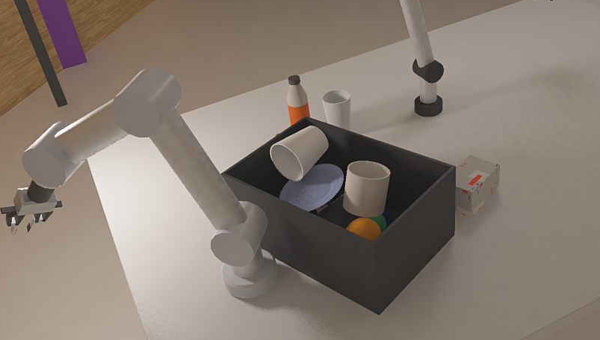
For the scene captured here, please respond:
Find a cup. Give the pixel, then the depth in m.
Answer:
[304, 150], 1.202 m

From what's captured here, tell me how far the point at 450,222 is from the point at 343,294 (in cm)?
26.1

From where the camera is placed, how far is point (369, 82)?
181.3cm

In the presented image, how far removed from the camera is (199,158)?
3.382 feet

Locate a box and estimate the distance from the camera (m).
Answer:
[475, 184], 1.239 m

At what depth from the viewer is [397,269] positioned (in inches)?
42.38

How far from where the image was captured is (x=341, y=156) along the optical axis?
1332 millimetres

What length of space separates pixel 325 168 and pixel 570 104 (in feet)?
2.459

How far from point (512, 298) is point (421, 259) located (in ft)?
0.573

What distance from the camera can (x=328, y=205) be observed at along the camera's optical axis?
4.037 ft

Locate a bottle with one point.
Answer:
(297, 100)

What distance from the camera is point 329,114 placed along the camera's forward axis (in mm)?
1531

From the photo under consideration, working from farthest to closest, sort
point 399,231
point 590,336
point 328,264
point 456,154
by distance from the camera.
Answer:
1. point 590,336
2. point 456,154
3. point 328,264
4. point 399,231

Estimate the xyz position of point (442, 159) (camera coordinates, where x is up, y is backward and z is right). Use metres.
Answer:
(0.025, -1.441, 0.342)

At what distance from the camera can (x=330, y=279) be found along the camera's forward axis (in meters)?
1.128

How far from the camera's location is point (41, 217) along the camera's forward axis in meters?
1.268

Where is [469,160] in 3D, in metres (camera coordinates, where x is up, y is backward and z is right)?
(0.021, -1.309, 0.369)

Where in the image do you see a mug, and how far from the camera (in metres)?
(365, 190), 1.120 metres

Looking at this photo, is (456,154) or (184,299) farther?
(456,154)

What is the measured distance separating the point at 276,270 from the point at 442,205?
0.342 meters

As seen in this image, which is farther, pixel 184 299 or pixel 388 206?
pixel 388 206
